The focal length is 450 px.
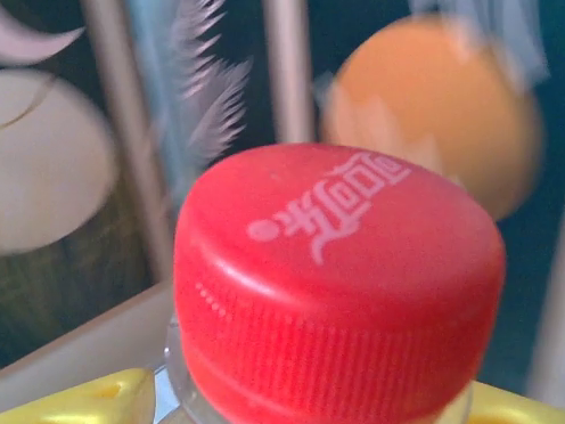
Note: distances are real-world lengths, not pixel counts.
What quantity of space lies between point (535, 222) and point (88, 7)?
63.3 cm

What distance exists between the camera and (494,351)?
0.51 meters

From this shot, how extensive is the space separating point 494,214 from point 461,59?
0.500ft

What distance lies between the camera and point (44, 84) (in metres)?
0.62

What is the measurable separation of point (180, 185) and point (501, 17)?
0.57 meters

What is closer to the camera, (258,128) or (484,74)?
(484,74)

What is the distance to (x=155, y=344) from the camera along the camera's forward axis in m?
0.85

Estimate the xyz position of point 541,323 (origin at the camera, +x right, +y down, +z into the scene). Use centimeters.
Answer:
(26.2, 11.3, 46.3)

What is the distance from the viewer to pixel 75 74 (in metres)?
0.65

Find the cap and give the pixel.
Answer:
(340, 287)

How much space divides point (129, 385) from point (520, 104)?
416 mm

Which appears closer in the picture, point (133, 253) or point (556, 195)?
point (556, 195)

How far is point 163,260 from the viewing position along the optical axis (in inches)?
32.91

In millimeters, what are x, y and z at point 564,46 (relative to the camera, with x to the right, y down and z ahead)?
(219, -129, 362)

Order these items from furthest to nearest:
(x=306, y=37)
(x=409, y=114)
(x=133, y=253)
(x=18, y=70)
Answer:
(x=133, y=253) > (x=18, y=70) > (x=306, y=37) > (x=409, y=114)

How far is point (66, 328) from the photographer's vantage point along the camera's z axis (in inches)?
28.50

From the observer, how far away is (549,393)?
0.49 meters

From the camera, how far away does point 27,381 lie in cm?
69.0
